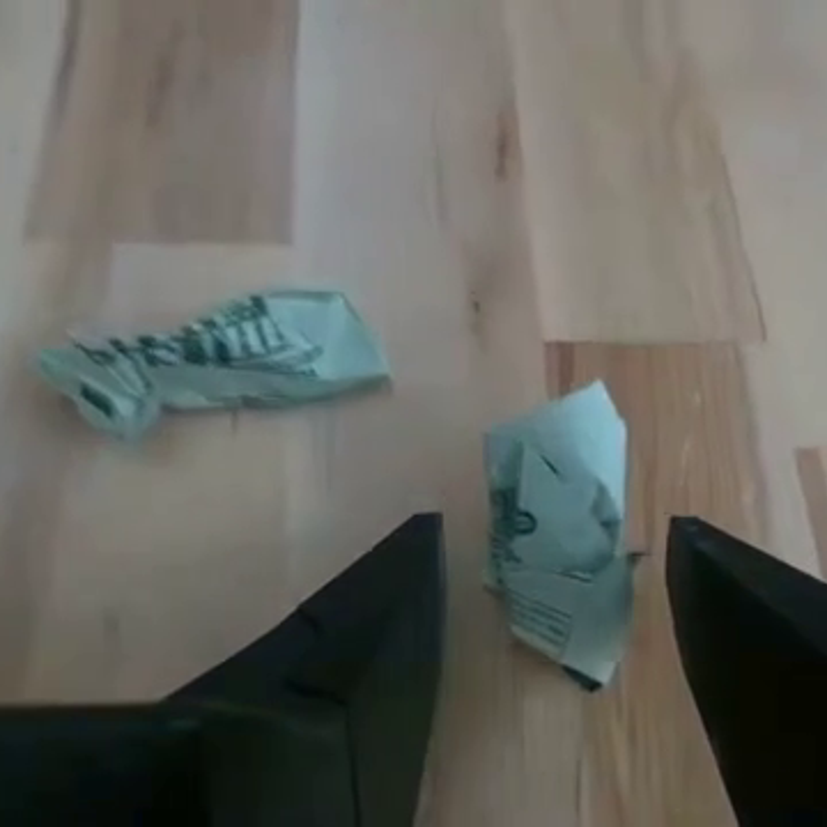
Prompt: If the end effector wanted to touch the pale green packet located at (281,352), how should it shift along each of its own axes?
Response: Left: 4.4 centimetres, up: 2.4 centimetres and forward: 1.9 centimetres

